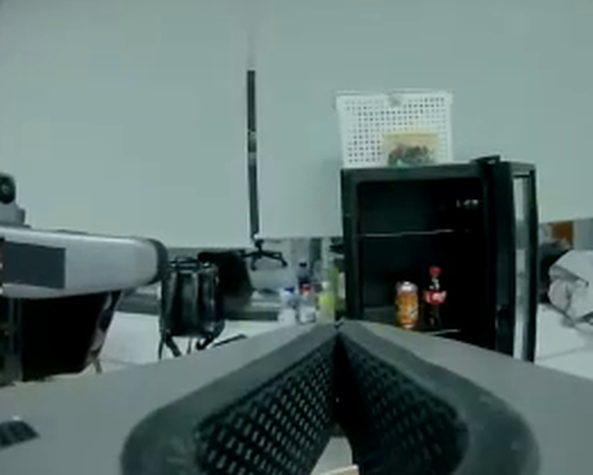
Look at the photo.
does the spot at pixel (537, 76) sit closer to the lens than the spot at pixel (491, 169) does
no
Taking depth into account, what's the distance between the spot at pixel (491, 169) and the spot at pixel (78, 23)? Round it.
The direct distance between the spot at pixel (491, 169) and the spot at pixel (78, 23) works out to 7 ft.
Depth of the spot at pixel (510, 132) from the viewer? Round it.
The depth at the spot at pixel (510, 132) is 4 ft.
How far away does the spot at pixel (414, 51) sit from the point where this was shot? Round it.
By my estimate, the spot at pixel (414, 51) is 4 ft from the camera.
